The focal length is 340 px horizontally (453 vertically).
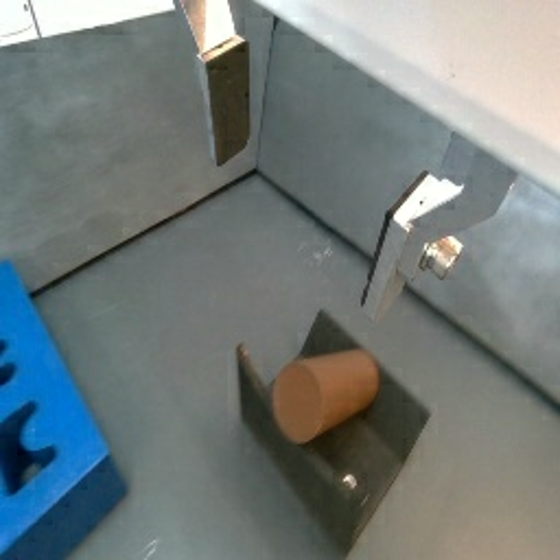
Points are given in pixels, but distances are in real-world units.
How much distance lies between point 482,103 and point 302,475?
0.752ft

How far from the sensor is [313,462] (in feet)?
0.75

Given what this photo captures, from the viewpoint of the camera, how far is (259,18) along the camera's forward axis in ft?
1.88

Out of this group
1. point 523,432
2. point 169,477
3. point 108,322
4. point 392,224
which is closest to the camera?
point 392,224

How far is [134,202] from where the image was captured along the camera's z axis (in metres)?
0.45

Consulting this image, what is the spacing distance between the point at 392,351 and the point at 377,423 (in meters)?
0.08

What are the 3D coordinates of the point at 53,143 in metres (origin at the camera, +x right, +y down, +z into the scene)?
(-0.265, -0.126, 0.409)

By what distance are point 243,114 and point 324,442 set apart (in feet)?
0.73

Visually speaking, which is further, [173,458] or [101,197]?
[101,197]

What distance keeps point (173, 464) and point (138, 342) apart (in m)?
0.12

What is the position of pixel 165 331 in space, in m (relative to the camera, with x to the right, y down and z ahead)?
(-0.117, 0.040, 0.369)

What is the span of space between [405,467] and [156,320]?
0.890 feet

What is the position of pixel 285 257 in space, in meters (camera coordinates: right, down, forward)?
(0.016, -0.025, 0.443)

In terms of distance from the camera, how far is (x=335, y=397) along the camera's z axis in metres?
0.23

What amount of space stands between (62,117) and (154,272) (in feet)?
0.60

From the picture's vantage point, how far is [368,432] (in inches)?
11.74

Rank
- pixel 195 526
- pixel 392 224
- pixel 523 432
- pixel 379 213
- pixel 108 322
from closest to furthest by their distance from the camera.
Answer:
pixel 392 224
pixel 195 526
pixel 523 432
pixel 108 322
pixel 379 213

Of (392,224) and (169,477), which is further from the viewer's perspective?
(169,477)

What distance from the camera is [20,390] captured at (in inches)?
10.48

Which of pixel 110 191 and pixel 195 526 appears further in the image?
pixel 110 191

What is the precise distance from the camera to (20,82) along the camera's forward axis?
1.302 ft

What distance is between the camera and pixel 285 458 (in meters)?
0.26

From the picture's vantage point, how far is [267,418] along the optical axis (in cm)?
26.2
